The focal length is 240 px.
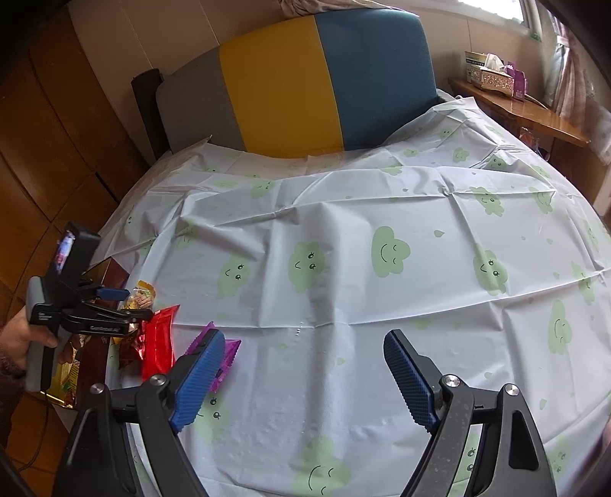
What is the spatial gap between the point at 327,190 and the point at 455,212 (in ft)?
0.60

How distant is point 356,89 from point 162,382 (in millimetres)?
869

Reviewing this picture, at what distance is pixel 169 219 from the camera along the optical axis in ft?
1.33

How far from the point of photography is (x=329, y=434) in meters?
0.16

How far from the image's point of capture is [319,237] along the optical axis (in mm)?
282

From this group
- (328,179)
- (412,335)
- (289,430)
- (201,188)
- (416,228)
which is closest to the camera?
(289,430)

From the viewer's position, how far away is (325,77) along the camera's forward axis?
59.5 cm

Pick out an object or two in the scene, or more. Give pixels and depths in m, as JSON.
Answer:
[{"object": "cloud-print tablecloth", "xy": [344, 244], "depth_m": 0.267}]

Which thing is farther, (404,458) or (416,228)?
(416,228)

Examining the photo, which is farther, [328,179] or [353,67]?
[353,67]

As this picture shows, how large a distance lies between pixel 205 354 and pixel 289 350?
0.13 m

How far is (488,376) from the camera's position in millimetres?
144

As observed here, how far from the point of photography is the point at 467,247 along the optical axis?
22.3 centimetres

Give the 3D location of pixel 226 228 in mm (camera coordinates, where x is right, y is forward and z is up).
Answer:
(-115, 333, 57)

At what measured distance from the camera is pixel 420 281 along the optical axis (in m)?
0.22

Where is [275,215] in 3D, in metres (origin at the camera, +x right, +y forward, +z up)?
(-0.040, 0.325, 0.073)

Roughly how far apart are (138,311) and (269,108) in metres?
0.78

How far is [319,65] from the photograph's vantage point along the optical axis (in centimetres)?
56.9
